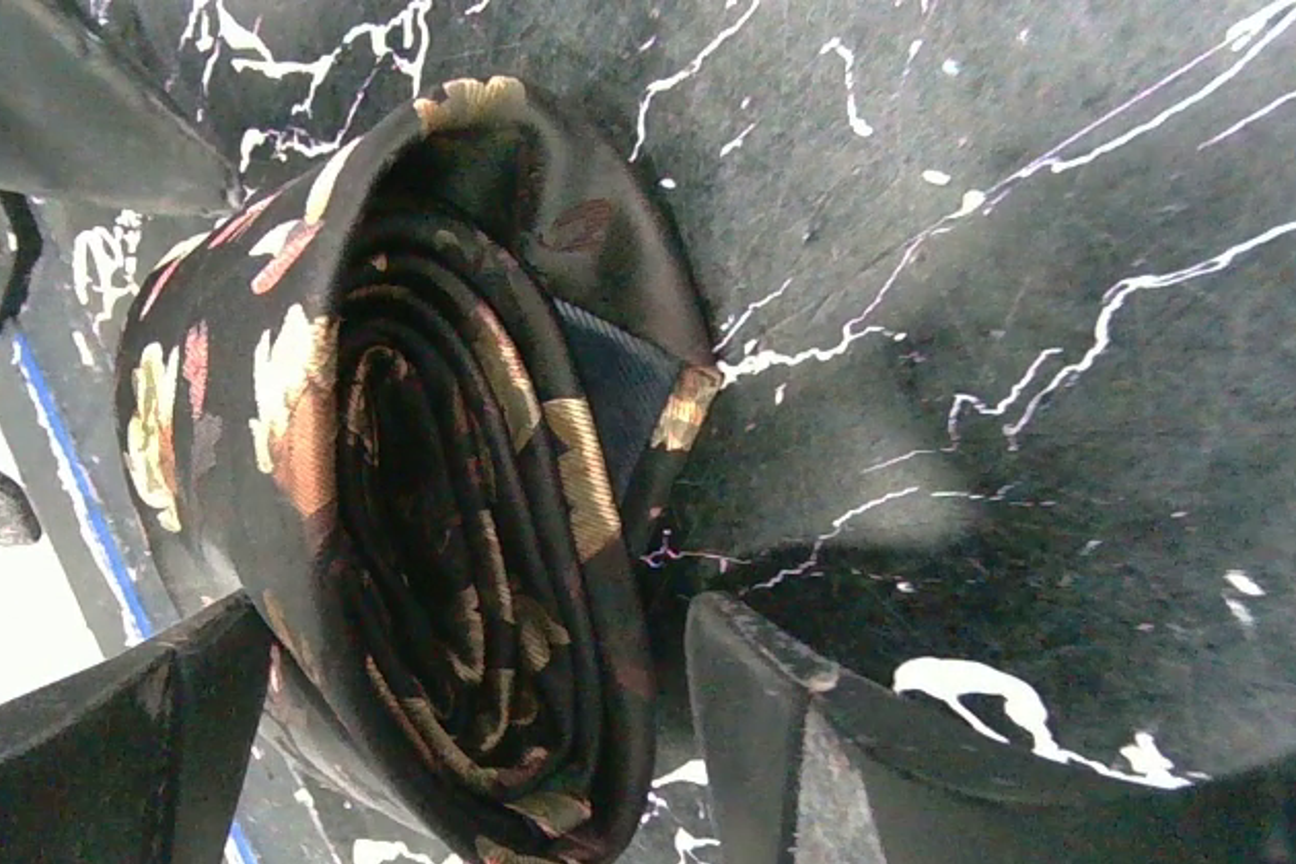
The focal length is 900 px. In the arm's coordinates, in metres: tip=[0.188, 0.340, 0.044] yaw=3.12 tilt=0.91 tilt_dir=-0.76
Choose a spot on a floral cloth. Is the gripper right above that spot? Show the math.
Floral cloth: pixel (420, 381)
Where the gripper would land: (475, 608)
Offset right in the picture ≈ -0.014 m
Offset up in the picture ≈ 0.037 m
Picture right, in the arm's axes = (cos(yaw), sin(yaw)) = (cos(3.12), sin(3.12)) = (-1.000, 0.022)
Picture up, in the arm's axes = (-sin(yaw), cos(yaw)) = (-0.022, -1.000)
Move = offset right * picture right + offset up * picture up = -0.014 * (-1.000, 0.022) + 0.037 * (-0.022, -1.000) = (0.013, -0.037) m
Goal = tip + move = (0.188, 0.340) + (0.013, -0.037) = (0.201, 0.303) m
Length of the move = sqrt(0.013^2 + (-0.037)^2) = 0.039 m
Lined up (within 0.02 m)? 0.039 >= 0.02, so no
